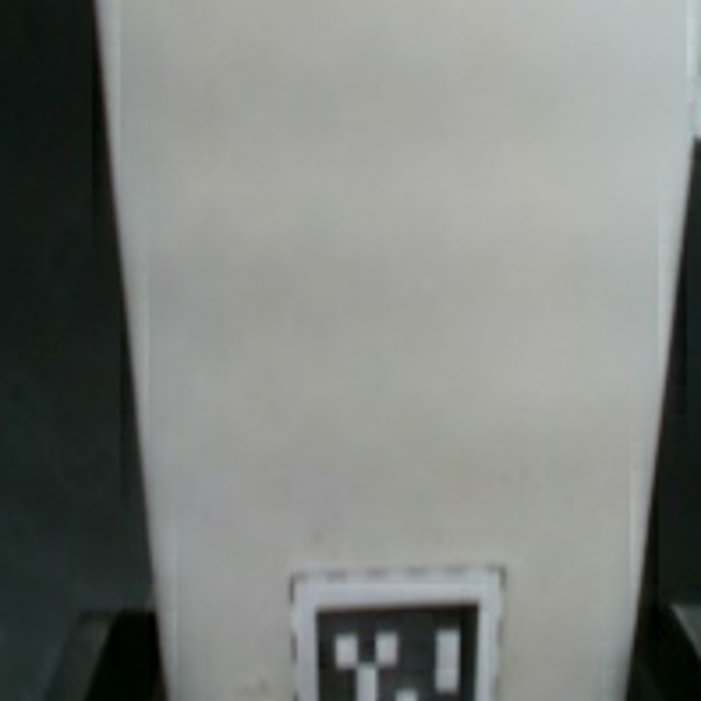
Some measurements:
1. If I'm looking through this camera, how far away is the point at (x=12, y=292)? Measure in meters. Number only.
0.221
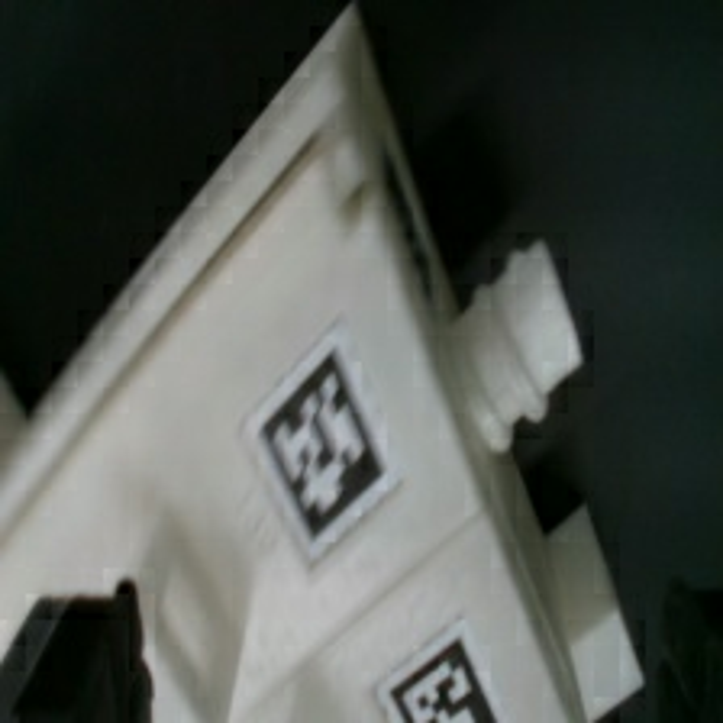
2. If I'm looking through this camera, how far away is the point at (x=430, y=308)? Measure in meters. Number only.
0.114
